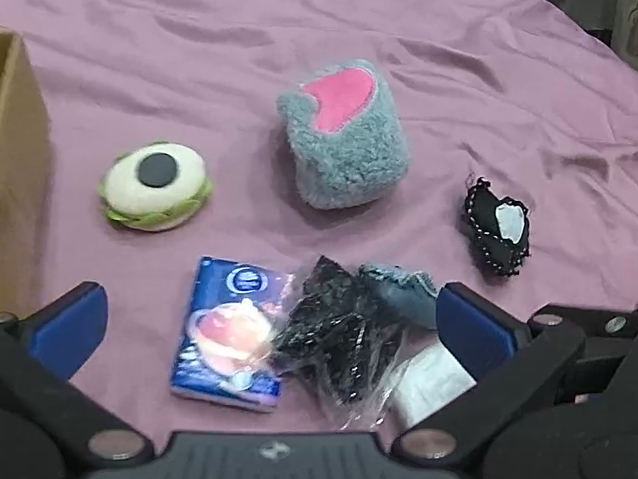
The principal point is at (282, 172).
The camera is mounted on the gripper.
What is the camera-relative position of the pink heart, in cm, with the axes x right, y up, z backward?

[3.8, 1.2, -28.1]

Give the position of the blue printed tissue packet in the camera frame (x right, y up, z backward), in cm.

[-2.3, -8.5, -24.4]

